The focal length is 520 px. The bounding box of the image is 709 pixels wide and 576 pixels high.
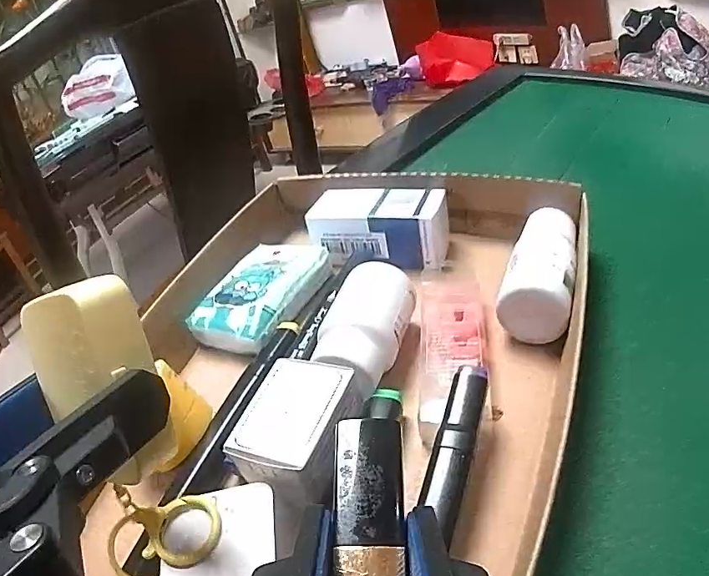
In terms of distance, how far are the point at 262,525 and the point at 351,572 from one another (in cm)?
6.1

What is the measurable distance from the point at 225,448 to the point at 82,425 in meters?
0.071

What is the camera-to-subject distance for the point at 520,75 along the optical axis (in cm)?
59.7

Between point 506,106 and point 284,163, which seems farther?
point 284,163

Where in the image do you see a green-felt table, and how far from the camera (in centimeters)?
(704, 229), 27.4 centimeters

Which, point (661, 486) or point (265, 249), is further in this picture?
point (265, 249)

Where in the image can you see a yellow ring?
(182,526)

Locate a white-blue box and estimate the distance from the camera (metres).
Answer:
(380,225), 0.279 metres

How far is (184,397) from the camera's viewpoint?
202mm

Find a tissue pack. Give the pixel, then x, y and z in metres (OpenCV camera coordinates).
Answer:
(257, 296), at (-0.049, 0.004, 0.260)

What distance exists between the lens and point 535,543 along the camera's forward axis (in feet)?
0.394

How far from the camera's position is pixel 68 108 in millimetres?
1597

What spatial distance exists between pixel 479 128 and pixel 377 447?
0.420 meters

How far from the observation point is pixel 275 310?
0.841 feet

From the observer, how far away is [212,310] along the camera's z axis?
26.6 cm

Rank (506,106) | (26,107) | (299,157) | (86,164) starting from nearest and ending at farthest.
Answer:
(506,106) < (299,157) < (86,164) < (26,107)

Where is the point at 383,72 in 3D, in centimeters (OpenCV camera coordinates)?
(13.8, -107.8, 238.6)

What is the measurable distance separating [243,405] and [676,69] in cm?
180.0

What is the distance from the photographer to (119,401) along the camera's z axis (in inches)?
4.68

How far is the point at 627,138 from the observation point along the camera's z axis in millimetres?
402

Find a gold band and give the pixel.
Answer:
[367, 557]

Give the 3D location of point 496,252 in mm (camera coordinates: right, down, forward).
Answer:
(81, -22, 287)
